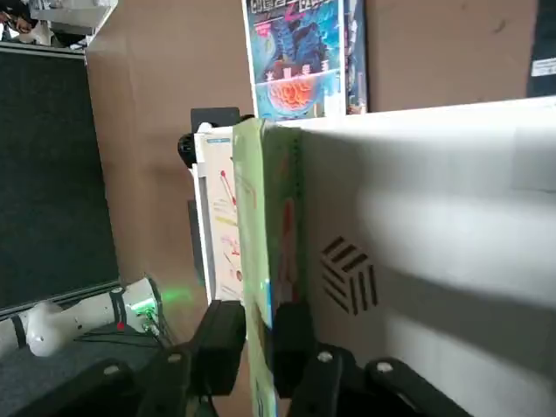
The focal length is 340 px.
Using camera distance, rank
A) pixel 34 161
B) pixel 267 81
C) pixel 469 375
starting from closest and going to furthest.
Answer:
pixel 469 375, pixel 267 81, pixel 34 161

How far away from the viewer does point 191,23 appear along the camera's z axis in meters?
0.674

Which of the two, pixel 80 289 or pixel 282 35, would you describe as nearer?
pixel 282 35

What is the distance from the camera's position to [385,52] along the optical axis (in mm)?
344

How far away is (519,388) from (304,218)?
0.188 metres

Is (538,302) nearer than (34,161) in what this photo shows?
Yes

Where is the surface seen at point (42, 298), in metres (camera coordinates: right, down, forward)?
(-1.157, 0.443, 1.649)

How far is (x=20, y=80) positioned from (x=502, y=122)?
188.1 cm

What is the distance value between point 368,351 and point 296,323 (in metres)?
0.178

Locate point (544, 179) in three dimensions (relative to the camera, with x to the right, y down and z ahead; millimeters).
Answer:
(122, -13, 152)

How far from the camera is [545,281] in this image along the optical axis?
16.1 centimetres

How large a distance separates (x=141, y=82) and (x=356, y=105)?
2.719 ft

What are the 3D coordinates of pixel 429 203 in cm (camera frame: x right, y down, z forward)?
(9.3, -0.3, 20.5)

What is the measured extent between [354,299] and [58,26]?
5.183 feet

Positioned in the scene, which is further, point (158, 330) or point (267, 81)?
point (158, 330)

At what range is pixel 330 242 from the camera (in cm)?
28.6

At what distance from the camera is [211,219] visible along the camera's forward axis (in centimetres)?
44.4

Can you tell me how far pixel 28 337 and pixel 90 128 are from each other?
102.9 centimetres

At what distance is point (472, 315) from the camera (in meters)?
0.194

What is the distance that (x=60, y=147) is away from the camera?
1605 mm

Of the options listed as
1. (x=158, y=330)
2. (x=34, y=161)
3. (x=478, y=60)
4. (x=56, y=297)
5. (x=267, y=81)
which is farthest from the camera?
(x=56, y=297)

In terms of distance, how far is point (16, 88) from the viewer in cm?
148.2

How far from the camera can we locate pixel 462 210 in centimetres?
18.9
